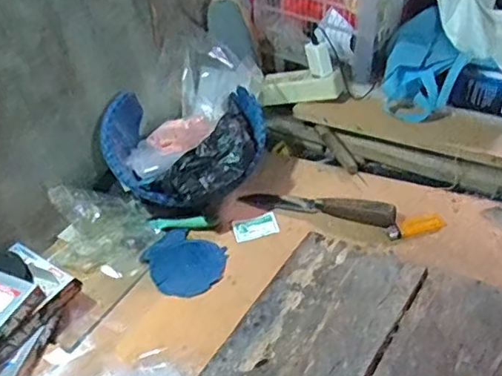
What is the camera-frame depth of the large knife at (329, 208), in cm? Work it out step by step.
Opposite edges: (239, 197), (397, 219)
Physical size across the view: about 24.0 cm
Size in pixels = sqrt((397 - 239)^2 + (219 - 197)^2) = 160 px
Focal length: about 580 px
Depth = focal length * physical size / size in pixels = 580 * 24.0 / 160 = 87.0 cm
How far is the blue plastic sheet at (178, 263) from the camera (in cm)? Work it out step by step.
Opposite edges: (140, 259), (227, 259)
Physical size across the view: about 12.5 cm
Size in pixels = 227 - 140 = 87 px
Depth = focal length * physical size / size in pixels = 580 * 12.5 / 87 = 83.3 cm
